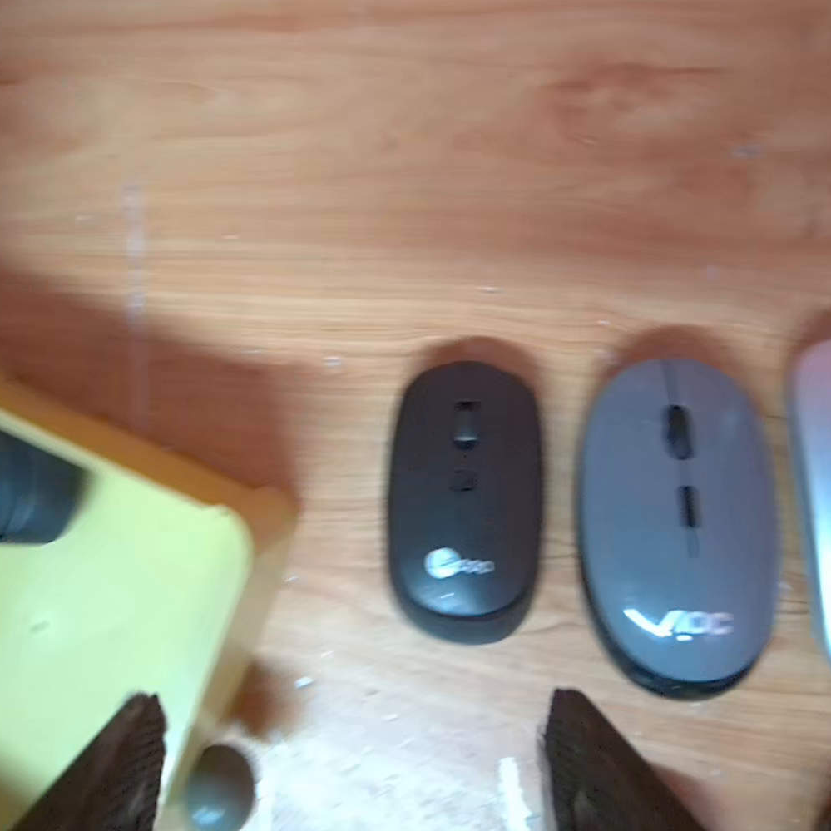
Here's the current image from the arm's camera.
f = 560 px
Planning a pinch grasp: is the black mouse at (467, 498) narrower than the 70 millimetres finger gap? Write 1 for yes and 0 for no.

1

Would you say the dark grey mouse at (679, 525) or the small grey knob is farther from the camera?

The small grey knob

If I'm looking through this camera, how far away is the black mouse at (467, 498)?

199 millimetres

